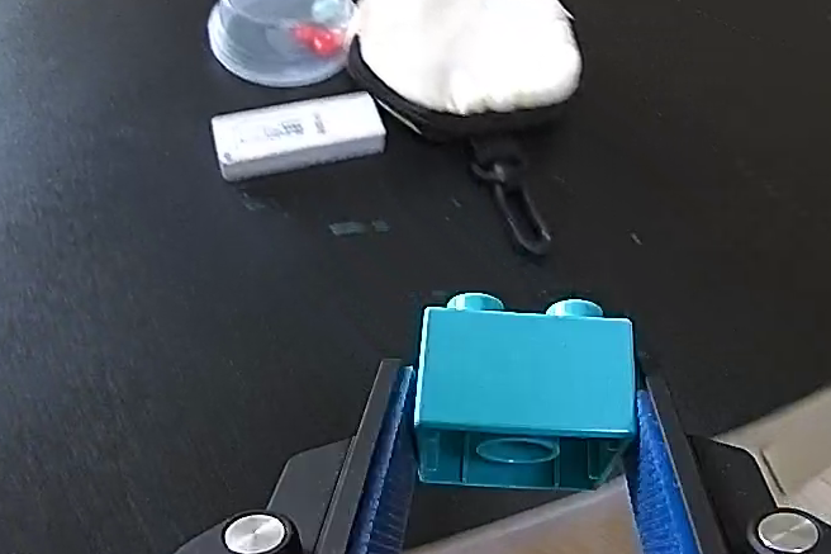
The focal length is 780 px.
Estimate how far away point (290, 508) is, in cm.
8.4
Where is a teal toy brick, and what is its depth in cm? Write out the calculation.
Pixel: (521, 398)
Edge pixels: (417, 388), (635, 395)
Size in pixels = √((635 - 417)² + (395 - 388)²) = 218 px
Real size ≈ 3.1 cm
Depth = focal length × real size / size in pixels = 780 × 3.1 / 218 = 11.1 cm
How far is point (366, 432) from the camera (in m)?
0.097
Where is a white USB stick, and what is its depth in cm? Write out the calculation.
Pixel: (323, 129)
Edge pixels: (217, 150), (381, 117)
Size in pixels = √((381 - 217)² + (150 - 117)²) = 167 px
Real size ≈ 5.7 cm
Depth = focal length × real size / size in pixels = 780 × 5.7 / 167 = 26.6 cm
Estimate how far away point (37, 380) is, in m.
0.188
